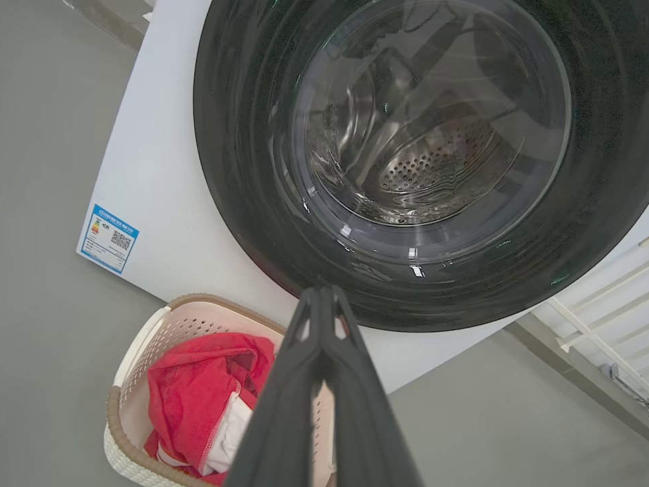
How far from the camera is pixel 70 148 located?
63.5 cm

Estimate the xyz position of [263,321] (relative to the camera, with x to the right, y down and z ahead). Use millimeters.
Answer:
(-87, 112, 479)

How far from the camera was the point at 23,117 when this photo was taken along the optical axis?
24.32 inches

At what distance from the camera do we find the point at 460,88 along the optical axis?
13.11 inches

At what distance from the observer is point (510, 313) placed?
40.9cm

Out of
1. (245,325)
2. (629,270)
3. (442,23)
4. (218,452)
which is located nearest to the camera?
(442,23)

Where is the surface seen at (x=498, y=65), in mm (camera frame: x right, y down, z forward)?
(168, -172, 309)

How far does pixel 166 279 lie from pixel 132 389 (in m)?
0.17

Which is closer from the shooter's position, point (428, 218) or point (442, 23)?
point (442, 23)

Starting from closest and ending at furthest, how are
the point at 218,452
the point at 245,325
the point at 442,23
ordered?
the point at 442,23 → the point at 218,452 → the point at 245,325

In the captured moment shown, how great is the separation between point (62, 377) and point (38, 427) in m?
0.06

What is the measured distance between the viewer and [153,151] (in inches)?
15.02

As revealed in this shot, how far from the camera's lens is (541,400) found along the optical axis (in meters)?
1.17

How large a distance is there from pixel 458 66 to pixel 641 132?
17.5 cm

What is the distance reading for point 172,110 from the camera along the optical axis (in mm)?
349

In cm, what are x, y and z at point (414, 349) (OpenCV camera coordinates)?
(14.2, 16.7, 52.2)

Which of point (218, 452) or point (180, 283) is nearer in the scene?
point (218, 452)

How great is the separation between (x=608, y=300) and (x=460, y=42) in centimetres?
144.2

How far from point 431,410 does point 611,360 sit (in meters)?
1.19

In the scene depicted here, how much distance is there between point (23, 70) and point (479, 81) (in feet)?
3.01

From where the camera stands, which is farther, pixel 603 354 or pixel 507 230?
pixel 603 354

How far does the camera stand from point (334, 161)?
1.320ft

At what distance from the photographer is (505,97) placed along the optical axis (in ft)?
1.06
